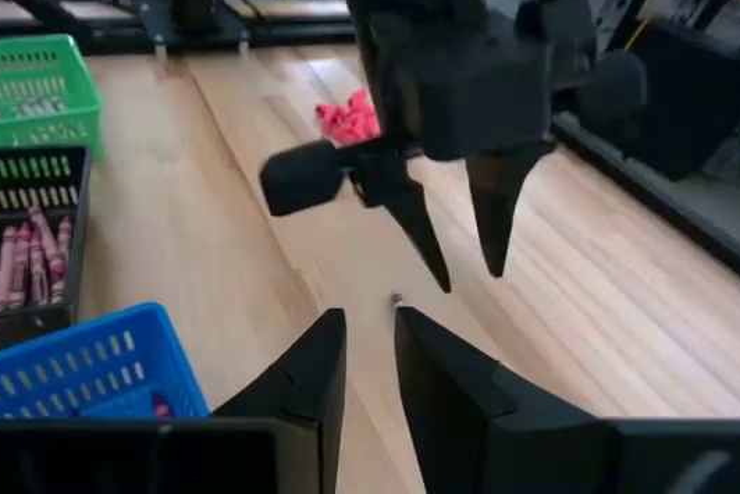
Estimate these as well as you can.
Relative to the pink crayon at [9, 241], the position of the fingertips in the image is lower.
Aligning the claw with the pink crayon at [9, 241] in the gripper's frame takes 0.238 m left and 0.051 m down.
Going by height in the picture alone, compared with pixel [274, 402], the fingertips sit higher.
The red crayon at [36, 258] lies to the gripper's left.
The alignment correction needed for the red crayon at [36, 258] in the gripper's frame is 0.214 m left and 0.060 m down.
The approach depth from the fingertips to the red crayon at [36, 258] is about 0.189 m.
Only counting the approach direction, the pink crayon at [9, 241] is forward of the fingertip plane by 0.200 m.
